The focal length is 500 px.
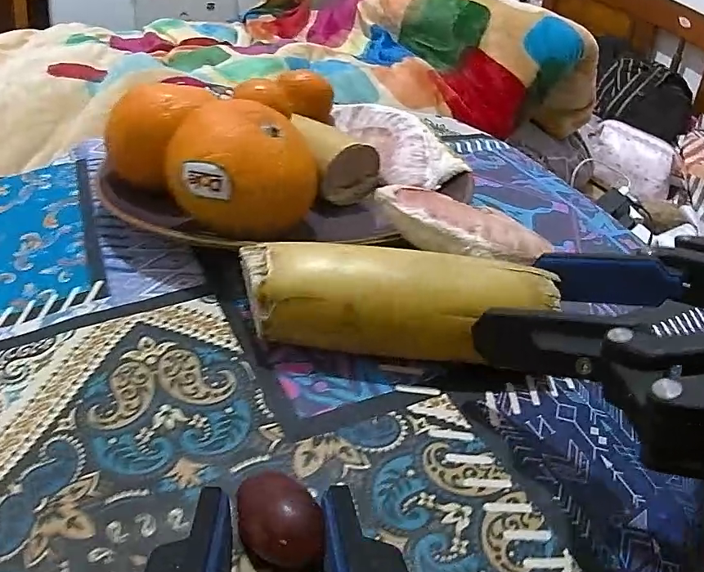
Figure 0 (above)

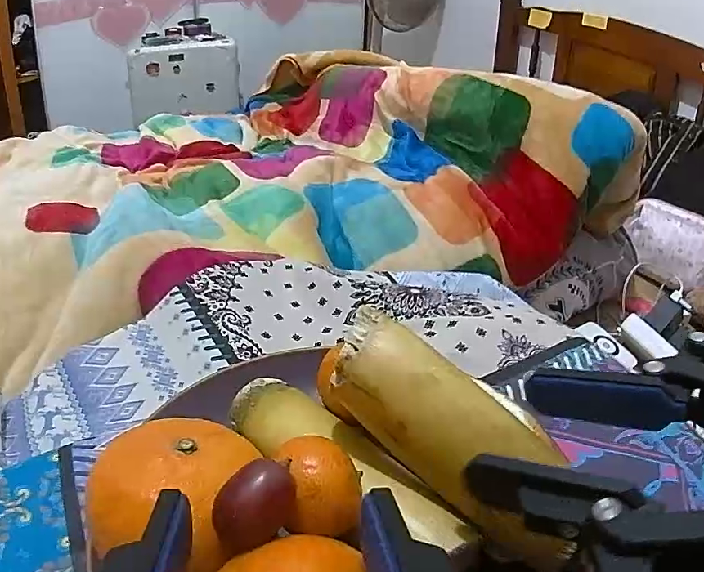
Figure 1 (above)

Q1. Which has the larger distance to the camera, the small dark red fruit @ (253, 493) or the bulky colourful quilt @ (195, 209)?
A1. bulky colourful quilt

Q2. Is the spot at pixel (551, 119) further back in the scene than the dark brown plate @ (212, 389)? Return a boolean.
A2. true

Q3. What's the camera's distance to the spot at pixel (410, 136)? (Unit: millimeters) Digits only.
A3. 735

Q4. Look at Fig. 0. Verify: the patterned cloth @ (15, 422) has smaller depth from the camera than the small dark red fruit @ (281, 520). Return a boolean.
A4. false

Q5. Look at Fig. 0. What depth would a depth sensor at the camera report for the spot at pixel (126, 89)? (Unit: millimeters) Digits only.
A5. 442

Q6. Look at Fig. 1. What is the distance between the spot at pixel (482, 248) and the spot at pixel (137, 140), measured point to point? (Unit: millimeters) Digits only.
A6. 660

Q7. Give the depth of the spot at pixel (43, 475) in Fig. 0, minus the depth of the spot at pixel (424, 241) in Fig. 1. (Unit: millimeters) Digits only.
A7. -419

